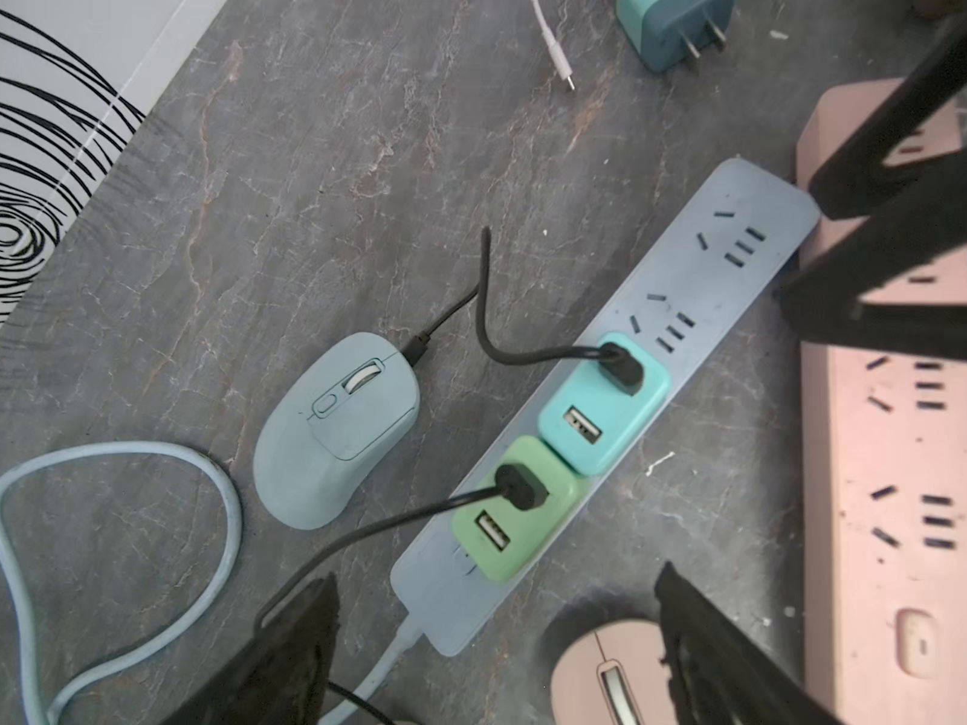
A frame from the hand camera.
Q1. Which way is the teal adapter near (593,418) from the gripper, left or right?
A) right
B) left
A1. A

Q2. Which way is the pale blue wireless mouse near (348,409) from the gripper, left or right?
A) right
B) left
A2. B

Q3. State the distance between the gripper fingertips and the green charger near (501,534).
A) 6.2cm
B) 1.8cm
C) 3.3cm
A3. C

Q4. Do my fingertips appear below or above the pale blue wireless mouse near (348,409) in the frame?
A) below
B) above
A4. A

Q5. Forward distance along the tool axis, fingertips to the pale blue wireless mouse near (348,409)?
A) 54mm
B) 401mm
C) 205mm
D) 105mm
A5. D

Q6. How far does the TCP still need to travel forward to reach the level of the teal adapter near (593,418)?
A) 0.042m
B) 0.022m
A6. A

